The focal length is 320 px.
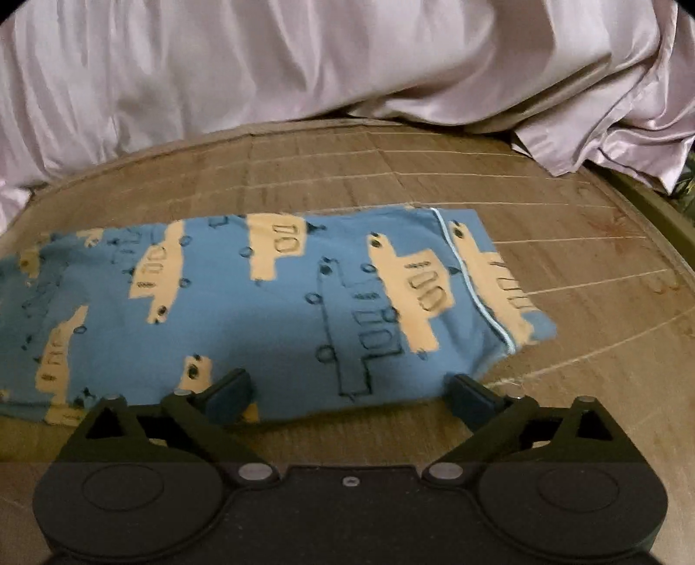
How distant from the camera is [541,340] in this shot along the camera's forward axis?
174 mm

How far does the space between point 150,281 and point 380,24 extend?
401 millimetres

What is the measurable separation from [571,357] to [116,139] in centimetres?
62.6

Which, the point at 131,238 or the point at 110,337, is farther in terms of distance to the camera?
the point at 131,238

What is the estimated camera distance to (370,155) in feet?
1.139

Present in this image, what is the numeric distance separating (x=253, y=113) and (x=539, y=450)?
527 mm

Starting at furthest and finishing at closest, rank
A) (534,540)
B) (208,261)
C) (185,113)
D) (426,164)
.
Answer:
(185,113) > (426,164) > (208,261) > (534,540)

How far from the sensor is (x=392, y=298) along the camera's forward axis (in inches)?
7.45

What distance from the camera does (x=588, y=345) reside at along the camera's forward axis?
17.2cm

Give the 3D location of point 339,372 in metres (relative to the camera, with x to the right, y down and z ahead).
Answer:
(-0.005, 0.037, 0.157)

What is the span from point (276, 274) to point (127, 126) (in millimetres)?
425

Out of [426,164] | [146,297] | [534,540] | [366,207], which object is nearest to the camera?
[534,540]

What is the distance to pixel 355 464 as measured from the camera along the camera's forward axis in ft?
0.422

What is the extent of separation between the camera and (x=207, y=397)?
9.4 cm

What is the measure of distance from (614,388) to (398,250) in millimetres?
175

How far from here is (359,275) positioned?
0.665 feet

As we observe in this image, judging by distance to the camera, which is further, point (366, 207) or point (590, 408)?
point (366, 207)

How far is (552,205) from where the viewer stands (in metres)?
0.295

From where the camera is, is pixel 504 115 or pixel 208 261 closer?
pixel 208 261

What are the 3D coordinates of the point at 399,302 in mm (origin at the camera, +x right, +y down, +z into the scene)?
(28, 3, 187)

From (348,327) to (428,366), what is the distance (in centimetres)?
4.8

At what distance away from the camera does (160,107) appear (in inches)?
14.30

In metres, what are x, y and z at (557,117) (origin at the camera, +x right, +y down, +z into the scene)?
(0.293, -0.255, 0.338)
